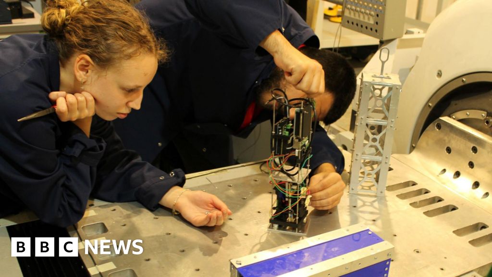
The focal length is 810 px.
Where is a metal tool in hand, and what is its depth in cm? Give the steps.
Pixel: (39, 113)
Opposite edges: (17, 120), (56, 107)
Apparent span = sqrt((56 - 17)**2 + (120 - 107)**2) = 41 px
Real span ~ 8.0 cm
Distance from the camera = focal length * real span / apparent span = 810 * 8.0 / 41 = 158.0 cm
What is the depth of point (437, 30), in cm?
200.6
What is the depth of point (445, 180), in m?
1.962
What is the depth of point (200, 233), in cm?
170.3
